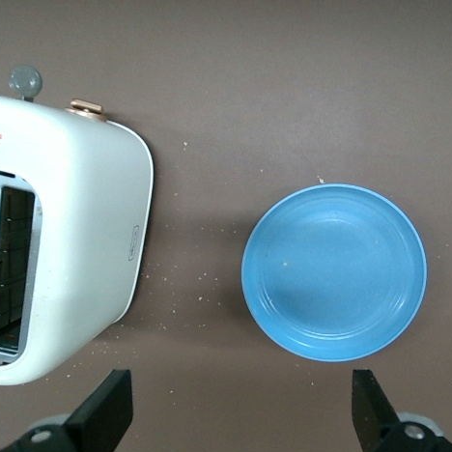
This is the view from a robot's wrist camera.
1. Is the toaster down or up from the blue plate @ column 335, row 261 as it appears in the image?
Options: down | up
up
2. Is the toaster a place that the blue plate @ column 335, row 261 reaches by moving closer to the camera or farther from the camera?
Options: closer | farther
closer
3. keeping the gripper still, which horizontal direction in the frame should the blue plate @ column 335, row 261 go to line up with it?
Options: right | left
left
